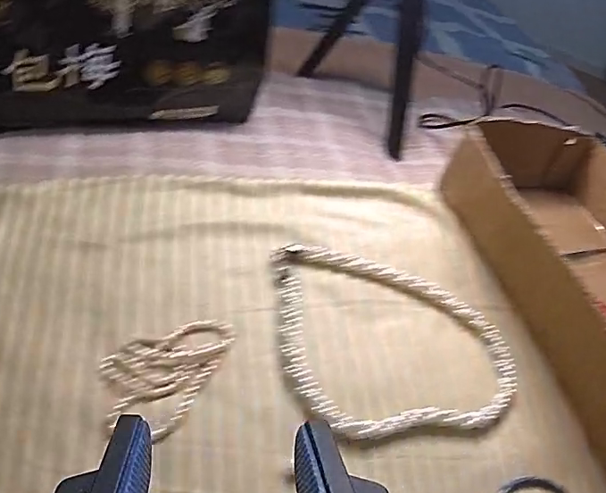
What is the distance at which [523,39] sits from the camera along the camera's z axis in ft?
2.89

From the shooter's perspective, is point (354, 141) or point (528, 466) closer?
point (528, 466)

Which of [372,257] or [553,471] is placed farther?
[372,257]

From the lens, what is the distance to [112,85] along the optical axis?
1.144 feet

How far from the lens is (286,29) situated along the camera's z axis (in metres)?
0.56

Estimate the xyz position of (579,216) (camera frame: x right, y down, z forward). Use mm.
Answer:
(244, -30, 440)

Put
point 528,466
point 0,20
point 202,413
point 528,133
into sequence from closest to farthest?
point 202,413 < point 528,466 < point 0,20 < point 528,133

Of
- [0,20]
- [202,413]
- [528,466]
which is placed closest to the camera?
[202,413]

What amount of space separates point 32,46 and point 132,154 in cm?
10.1

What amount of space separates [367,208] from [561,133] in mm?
196

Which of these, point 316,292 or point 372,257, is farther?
point 372,257

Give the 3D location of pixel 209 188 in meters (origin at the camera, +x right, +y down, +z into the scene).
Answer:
(-0.058, -0.037, 0.341)

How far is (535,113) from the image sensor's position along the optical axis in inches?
23.08

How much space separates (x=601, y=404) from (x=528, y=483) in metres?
0.06

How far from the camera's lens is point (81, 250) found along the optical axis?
0.28 meters

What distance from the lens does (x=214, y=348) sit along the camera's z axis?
26.2 cm

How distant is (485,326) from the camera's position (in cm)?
31.9

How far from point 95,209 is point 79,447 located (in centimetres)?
14.8

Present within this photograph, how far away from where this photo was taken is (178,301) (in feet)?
0.91

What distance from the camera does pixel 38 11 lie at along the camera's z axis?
29.8cm

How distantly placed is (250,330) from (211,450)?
0.230ft

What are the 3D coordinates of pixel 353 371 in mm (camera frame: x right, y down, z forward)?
(27, 63, 276)

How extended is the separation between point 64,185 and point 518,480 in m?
0.31
